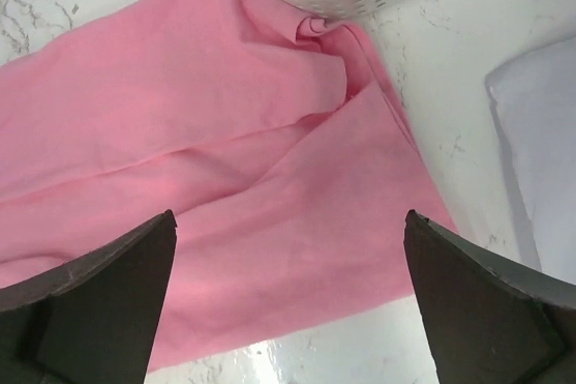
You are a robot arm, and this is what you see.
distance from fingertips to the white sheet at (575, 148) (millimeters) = 159
